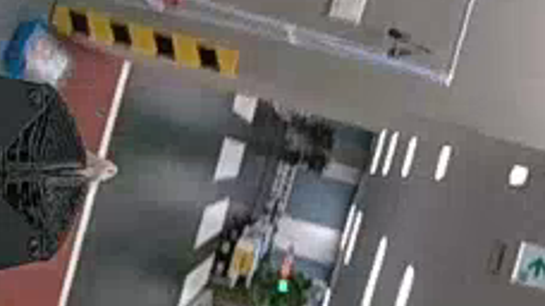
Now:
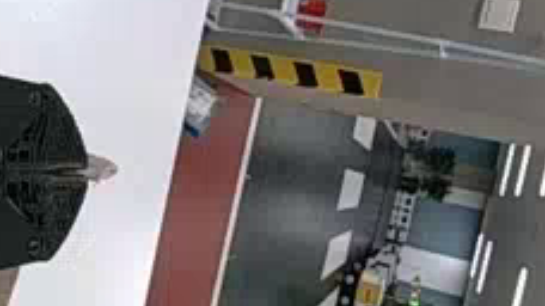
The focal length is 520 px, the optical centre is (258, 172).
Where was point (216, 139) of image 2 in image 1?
[74, 104]
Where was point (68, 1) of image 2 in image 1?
out of view
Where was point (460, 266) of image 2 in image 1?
[332, 237]
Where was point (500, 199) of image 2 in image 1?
[371, 176]
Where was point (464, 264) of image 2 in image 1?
[336, 235]
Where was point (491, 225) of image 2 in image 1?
[361, 200]
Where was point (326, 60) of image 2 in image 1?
[184, 33]
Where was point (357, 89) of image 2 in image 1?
[214, 66]
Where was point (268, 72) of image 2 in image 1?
[127, 40]
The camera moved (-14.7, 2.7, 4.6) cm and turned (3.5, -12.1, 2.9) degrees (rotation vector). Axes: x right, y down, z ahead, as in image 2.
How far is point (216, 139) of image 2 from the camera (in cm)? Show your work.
Match in image 1: (74, 104)
Lens distortion: small
Without the rotation = (74, 104) rotated by (-3.5, 12.1, -2.9) degrees = (189, 145)
Shift in x = 189 - 216 = -27 px
Pixels from centre = 189 - 258 = -69 px
Depth = (focal length * move right - pixels from centre * move ahead) / shift = (520 * (-14.7) - (-69) * 4.6) / (-27) = (-7644 - (-317.4)) / (-27) = -7326.6 / (-27) = 271.4 cm
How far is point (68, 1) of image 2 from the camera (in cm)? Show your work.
Match in image 1: out of view, so can't triangulate
Estimated depth ≈ 38.8 cm
